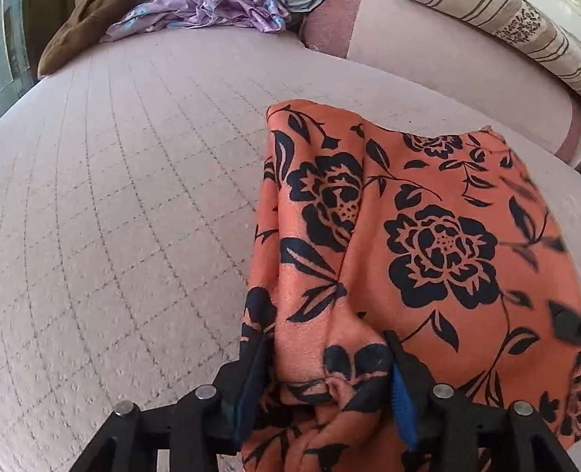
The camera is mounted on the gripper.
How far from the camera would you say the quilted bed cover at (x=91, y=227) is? 16.7 centimetres
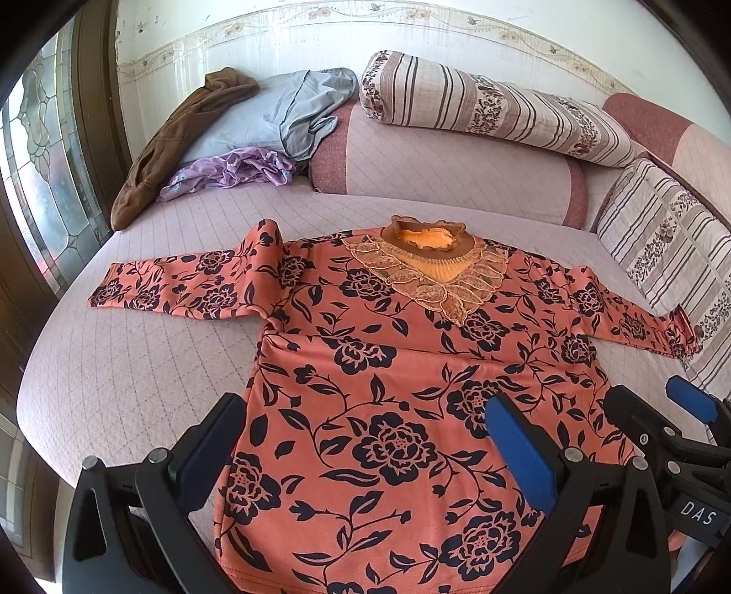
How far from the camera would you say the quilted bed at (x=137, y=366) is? 29.1 centimetres
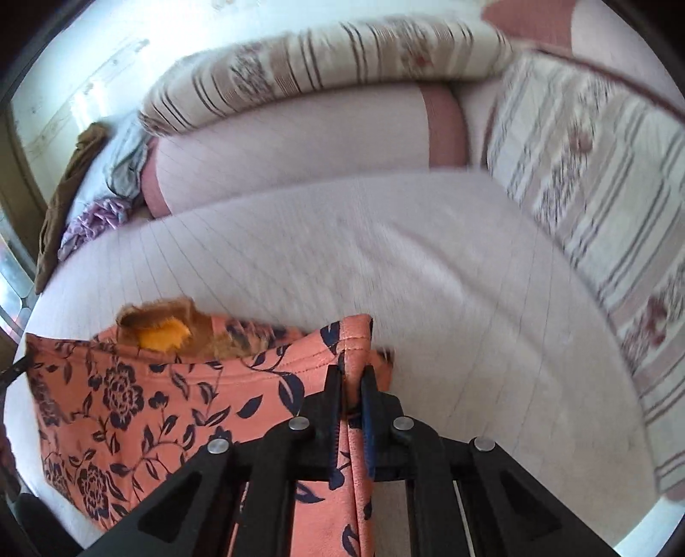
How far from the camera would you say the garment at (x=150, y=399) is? 21.3 centimetres
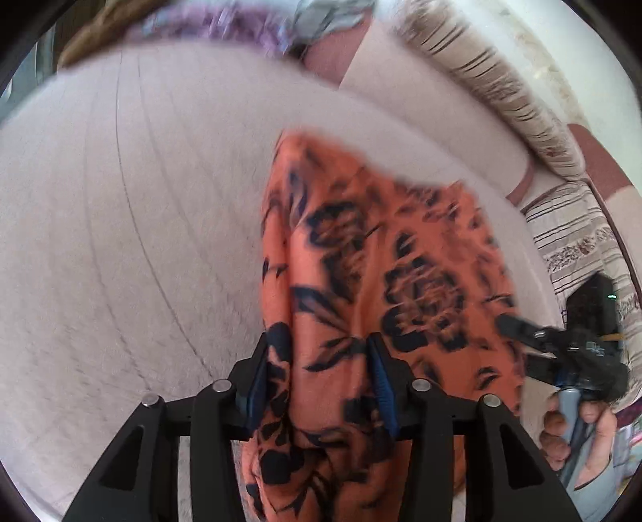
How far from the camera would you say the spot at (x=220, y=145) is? 19.8 centimetres
